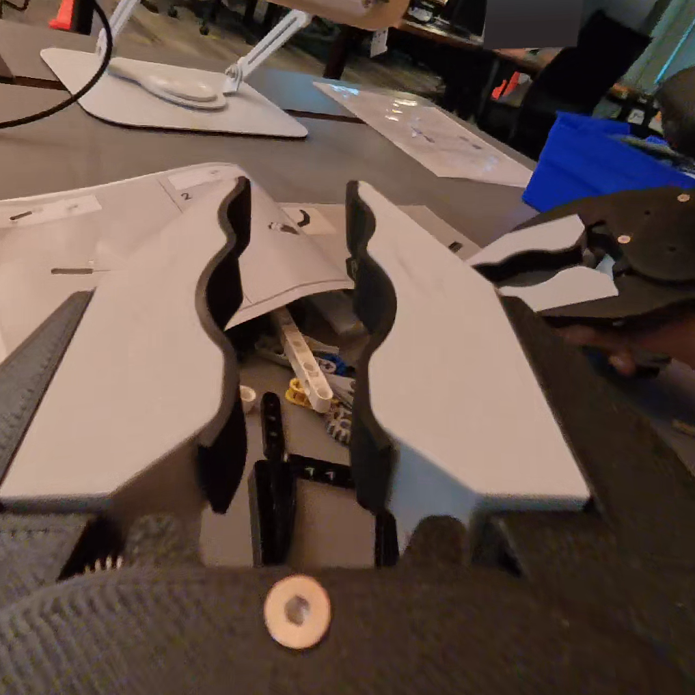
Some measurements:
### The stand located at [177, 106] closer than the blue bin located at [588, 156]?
Yes.

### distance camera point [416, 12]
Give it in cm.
Approximately 258.8cm.

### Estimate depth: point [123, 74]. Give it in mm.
Approximately 451mm.

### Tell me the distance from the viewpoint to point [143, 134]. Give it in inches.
Approximately 15.4in.

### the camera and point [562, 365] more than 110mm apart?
No.

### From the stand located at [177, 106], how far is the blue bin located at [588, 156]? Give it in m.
Approximately 0.407m.

